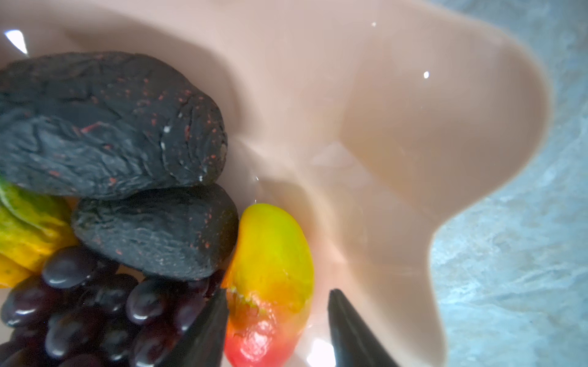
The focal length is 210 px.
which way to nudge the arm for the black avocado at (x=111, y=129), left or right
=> left
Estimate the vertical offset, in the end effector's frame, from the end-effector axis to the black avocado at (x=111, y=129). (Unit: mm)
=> 74 mm up
